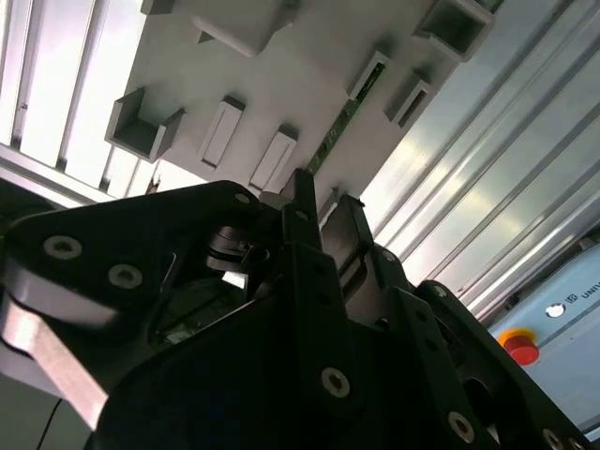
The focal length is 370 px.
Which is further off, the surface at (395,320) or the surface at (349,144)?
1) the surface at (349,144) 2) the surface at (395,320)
1)
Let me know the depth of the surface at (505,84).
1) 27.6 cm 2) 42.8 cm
1)
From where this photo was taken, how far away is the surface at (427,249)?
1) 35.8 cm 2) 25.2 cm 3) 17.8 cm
1)
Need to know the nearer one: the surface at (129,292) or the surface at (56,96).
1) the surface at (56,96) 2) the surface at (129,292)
2)
